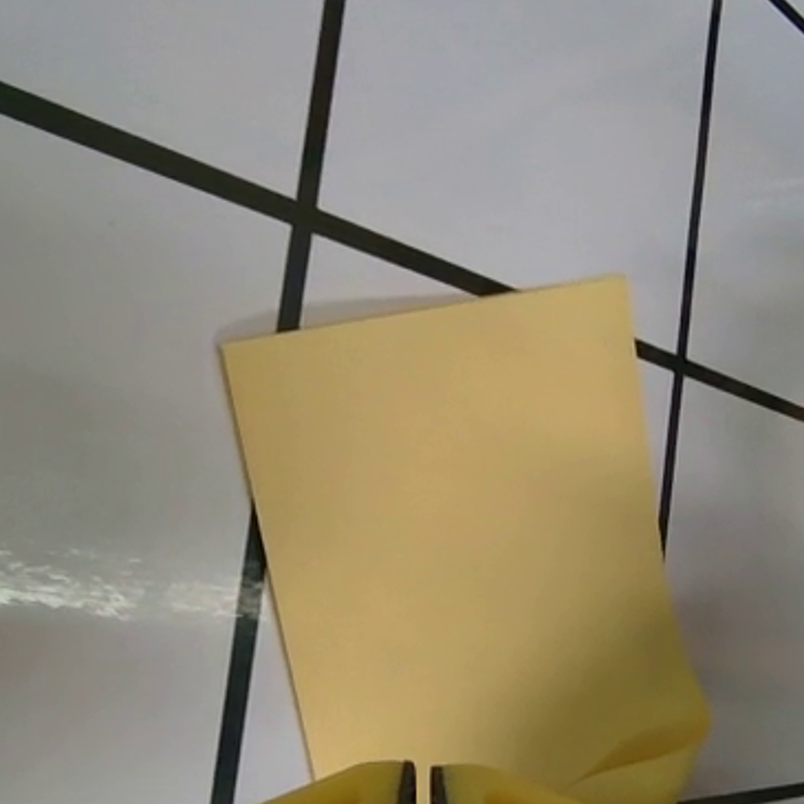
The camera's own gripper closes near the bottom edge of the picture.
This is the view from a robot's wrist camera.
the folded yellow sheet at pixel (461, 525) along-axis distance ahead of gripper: 67 millimeters
